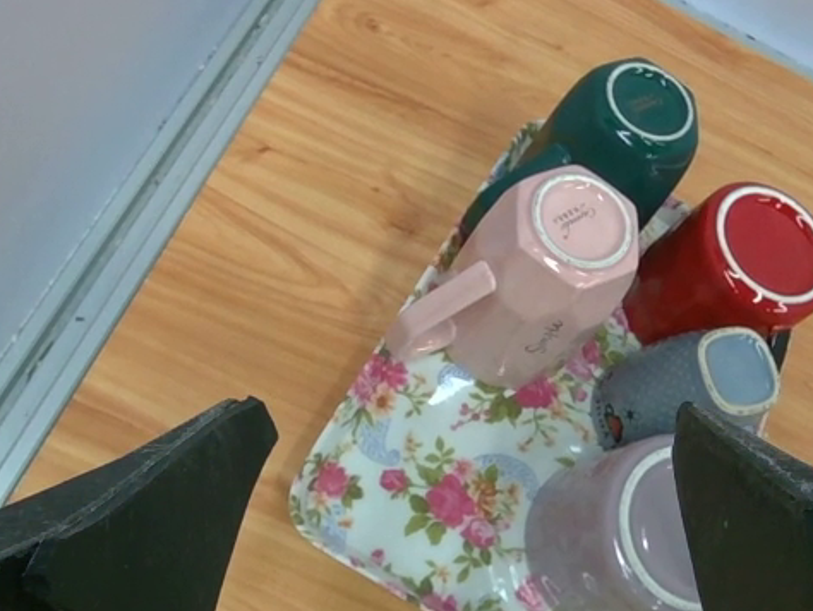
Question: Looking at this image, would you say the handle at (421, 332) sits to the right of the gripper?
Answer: No.

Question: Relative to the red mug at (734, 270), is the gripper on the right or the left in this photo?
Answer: left

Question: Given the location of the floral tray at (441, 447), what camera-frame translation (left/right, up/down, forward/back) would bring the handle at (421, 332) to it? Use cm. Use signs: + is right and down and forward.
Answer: (0.8, 6.0, 4.0)

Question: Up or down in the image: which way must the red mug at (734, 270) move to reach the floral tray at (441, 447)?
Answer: down

